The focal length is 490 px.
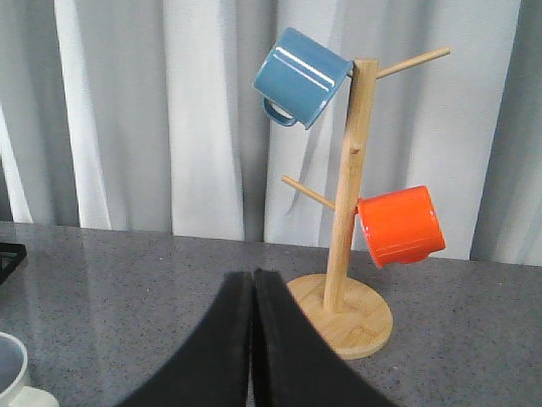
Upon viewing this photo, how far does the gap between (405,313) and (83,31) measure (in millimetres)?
495

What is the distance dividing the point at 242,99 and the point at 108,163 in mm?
204

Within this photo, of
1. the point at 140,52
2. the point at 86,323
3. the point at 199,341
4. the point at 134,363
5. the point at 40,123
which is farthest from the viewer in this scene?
the point at 40,123

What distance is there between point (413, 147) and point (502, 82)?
12.1cm

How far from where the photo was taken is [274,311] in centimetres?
9.1

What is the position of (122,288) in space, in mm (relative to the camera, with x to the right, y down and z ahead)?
(-179, 102, 596)

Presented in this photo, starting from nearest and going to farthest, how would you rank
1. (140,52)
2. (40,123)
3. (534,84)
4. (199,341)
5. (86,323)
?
(199,341) < (86,323) < (534,84) < (140,52) < (40,123)

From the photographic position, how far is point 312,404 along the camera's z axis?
0.208 ft

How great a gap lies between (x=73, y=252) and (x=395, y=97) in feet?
1.521

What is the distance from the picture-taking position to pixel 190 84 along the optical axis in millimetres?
606

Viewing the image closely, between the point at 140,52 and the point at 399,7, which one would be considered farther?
the point at 140,52

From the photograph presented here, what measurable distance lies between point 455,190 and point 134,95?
431 mm

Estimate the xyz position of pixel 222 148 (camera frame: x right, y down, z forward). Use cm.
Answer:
(-6.4, -7.2, 64.3)

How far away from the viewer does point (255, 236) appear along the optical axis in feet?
2.367

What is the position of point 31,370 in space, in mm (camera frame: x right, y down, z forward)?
(-231, 161, 479)

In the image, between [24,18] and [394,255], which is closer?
[394,255]

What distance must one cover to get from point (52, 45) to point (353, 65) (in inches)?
15.77

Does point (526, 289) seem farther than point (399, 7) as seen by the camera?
Yes

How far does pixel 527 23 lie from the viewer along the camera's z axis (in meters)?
0.556

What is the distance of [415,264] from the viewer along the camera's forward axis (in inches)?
26.56

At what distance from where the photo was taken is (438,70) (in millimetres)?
570

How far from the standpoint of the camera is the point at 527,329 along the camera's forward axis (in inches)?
22.57

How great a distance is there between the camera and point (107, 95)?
24.47 inches
